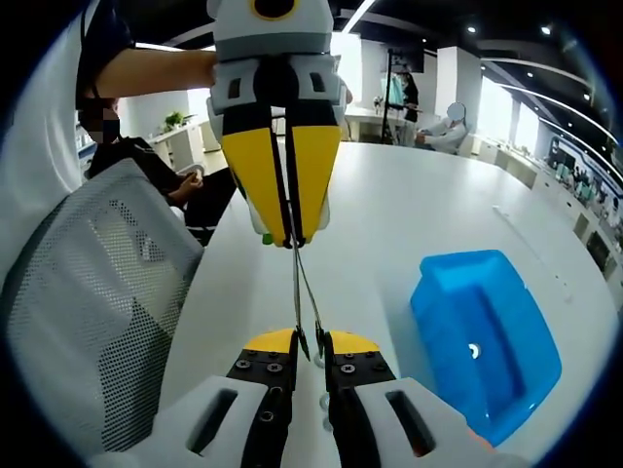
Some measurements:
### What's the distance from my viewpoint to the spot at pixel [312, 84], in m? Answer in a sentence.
From the viewpoint of this photo, the spot at pixel [312, 84] is 0.09 m away.

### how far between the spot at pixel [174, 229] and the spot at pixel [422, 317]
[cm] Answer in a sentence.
Between the spot at pixel [174, 229] and the spot at pixel [422, 317], the distance is 28 cm.

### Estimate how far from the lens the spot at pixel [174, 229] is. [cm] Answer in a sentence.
The spot at pixel [174, 229] lies at roughly 21 cm from the camera.

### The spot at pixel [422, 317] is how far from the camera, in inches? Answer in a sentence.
From where the picture was taken, the spot at pixel [422, 317] is about 6 in away.

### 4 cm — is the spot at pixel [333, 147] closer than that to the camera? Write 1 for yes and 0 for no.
0

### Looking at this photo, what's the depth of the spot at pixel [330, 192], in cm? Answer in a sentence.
The spot at pixel [330, 192] has a depth from the camera of 36 cm.

